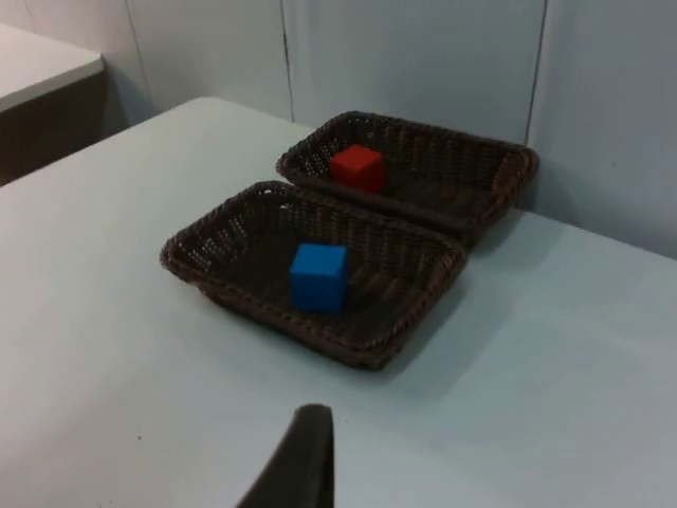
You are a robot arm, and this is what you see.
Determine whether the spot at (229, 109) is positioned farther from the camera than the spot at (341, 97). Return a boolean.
true
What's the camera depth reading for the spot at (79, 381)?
24.9 in
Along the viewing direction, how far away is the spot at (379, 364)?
23.5 in
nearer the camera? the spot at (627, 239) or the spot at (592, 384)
the spot at (592, 384)
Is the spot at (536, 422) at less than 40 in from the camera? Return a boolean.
true
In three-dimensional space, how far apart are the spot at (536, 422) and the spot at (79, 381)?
16.9 in
